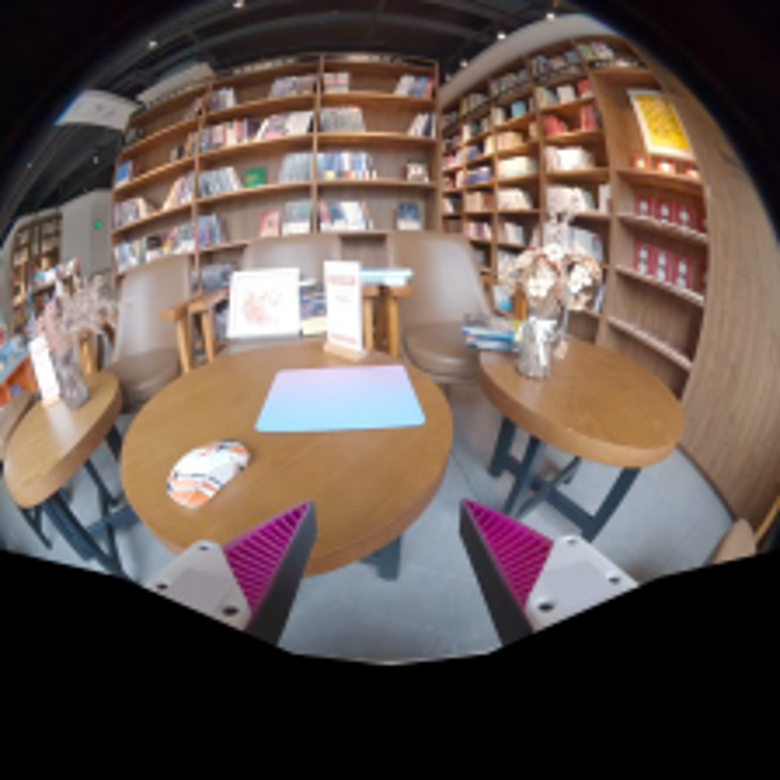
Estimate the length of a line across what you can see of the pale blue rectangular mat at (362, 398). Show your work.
Physical span ≈ 26.3 cm
Endpoints: (266, 398), (416, 398)
Span in pixels = 416 − 266 = 150 px
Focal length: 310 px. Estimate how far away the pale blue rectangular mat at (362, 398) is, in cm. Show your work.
Depth = focal length × physical span / span in pixels = 310 × 26.3 / 150 = 54.4 cm
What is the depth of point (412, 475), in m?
0.366
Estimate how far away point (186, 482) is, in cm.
28.7
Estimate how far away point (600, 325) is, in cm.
166.9
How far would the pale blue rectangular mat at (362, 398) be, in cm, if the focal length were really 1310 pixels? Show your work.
Depth = focal length × physical span / span in pixels = 1310 × 26.3 / 150 = 229.7 cm
